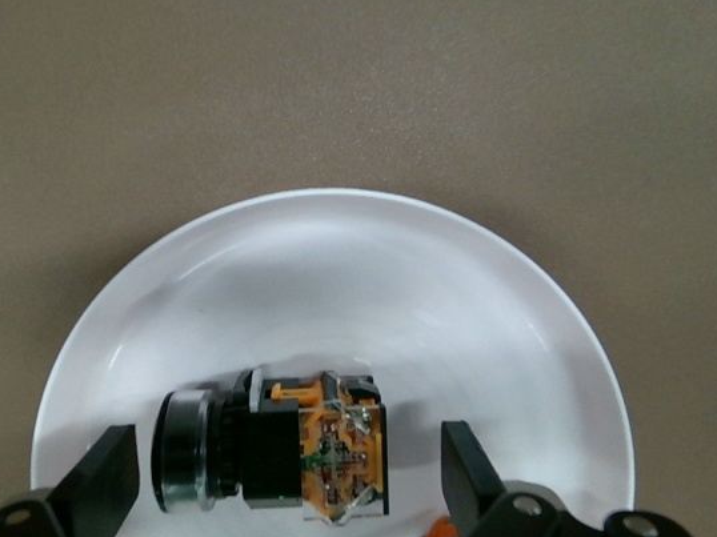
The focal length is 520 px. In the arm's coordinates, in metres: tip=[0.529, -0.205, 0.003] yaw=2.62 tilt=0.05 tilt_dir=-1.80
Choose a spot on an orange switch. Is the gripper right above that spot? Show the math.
Orange switch: at (273, 455)
Spot straight below the gripper: (288, 432)
Gap right in the image ≈ -0.003 m
Gap up in the image ≈ 0.002 m
Image right, in the arm's axes = (cos(yaw), sin(yaw)) = (cos(2.62), sin(2.62)) = (-0.867, 0.498)
Image up, in the arm's axes = (-sin(yaw), cos(yaw)) = (-0.498, -0.867)
Move = gap right × image right + gap up × image up = -0.003 × (-0.867, 0.498) + 0.002 × (-0.498, -0.867) = (0.002, -0.003) m
New position = tip + move = (0.529, -0.205) + (0.002, -0.003) = (0.531, -0.208) m
Distance to move = √(0.002² + (-0.003)²) = 0.004 m
Lined up (within 0.02 m)? 0.004 < 0.02, so yes
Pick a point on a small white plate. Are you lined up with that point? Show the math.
Small white plate: at (333, 275)
Spot straight below the gripper: (288, 432)
Gap right in the image ≈ 0.015 m
Gap up in the image ≈ 0.050 m
Image right, in the arm's axes = (cos(yaw), sin(yaw)) = (cos(2.62), sin(2.62)) = (-0.867, 0.498)
Image up, in the arm's axes = (-sin(yaw), cos(yaw)) = (-0.498, -0.867)
Move = gap right × image right + gap up × image up = 0.015 × (-0.867, 0.498) + 0.050 × (-0.498, -0.867) = (-0.038, -0.036) m
New position = tip + move = (0.529, -0.205) + (-0.038, -0.036) = (0.491, -0.241) m
Distance to move = √((-0.038)² + (-0.036)²) = 0.052 m
Lined up (within 0.02 m)? 0.052 ≥ 0.02, so no
